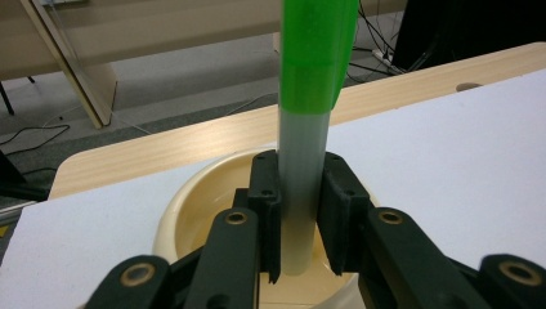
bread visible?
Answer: no
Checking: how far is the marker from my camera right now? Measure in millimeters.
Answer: around 79 mm
